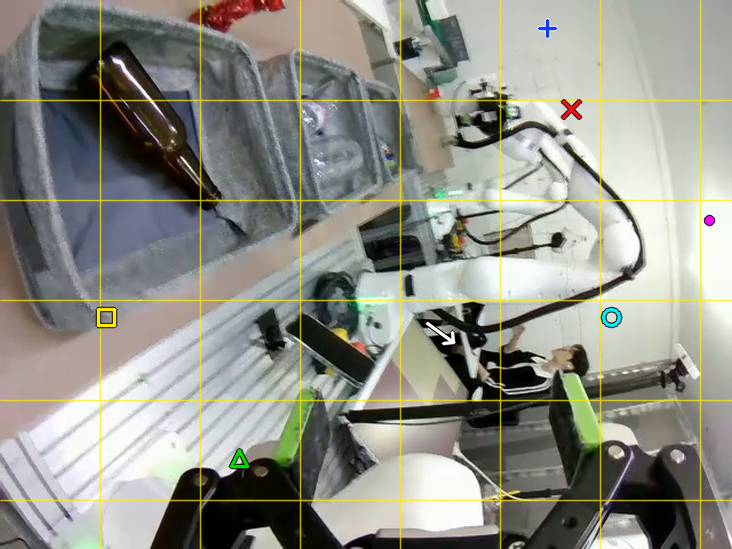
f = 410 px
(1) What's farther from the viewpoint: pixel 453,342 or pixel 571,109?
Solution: pixel 571,109
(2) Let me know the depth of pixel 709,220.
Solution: approximately 1.90 m
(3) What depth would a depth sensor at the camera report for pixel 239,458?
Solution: approximately 0.59 m
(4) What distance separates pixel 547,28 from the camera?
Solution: approximately 2.33 m
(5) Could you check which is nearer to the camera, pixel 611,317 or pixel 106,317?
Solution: pixel 106,317
